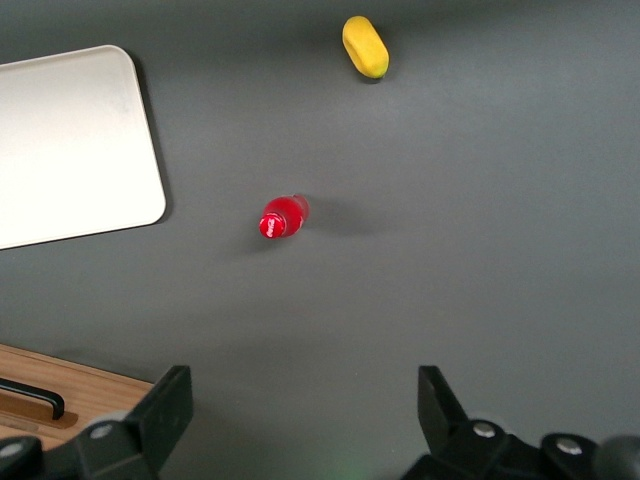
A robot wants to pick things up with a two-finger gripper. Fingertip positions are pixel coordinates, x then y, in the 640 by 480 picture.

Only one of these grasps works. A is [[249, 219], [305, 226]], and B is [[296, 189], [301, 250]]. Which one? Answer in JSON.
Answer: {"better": "A", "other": "slips"}

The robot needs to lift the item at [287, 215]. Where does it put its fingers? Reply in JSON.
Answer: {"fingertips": [[247, 213], [307, 224]]}

